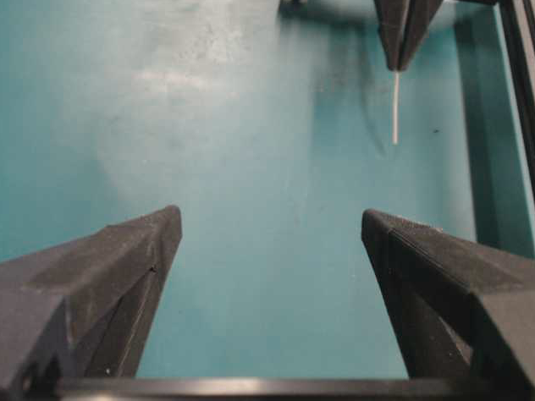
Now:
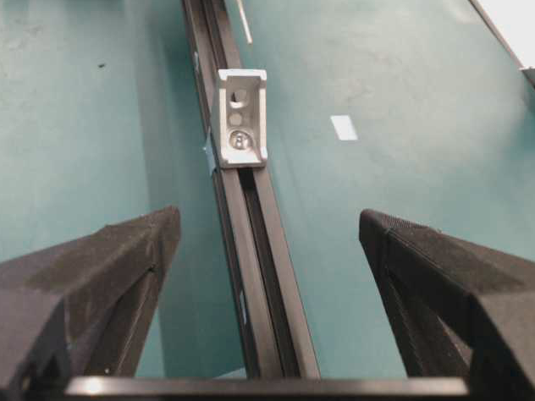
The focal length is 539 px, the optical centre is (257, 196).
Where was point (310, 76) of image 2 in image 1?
out of view
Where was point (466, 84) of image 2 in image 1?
out of view
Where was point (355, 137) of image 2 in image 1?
out of view
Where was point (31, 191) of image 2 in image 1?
hidden
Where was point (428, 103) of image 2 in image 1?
out of view
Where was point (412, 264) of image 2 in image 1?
on the gripper
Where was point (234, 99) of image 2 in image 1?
out of view
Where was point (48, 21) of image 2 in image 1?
[392, 83]
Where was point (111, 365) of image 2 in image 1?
on the gripper
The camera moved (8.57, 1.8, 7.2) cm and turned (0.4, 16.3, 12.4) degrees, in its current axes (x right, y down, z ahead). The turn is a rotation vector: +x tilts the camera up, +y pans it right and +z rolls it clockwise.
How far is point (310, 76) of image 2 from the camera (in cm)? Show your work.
In image 1: out of view, so can't triangulate
Depth by eye ≈ 30.8 cm
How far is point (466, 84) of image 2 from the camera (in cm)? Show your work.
In image 1: out of view, so can't triangulate
Depth by eye ≈ 32.3 cm
